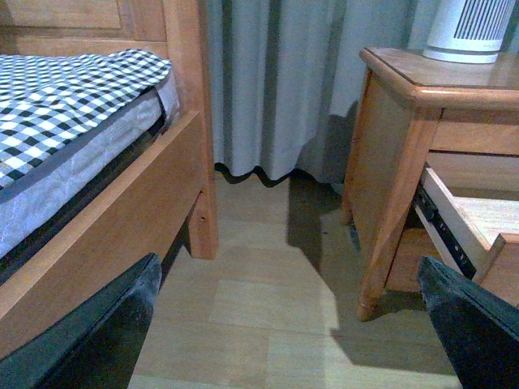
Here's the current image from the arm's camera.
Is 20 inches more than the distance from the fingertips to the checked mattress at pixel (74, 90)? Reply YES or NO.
YES
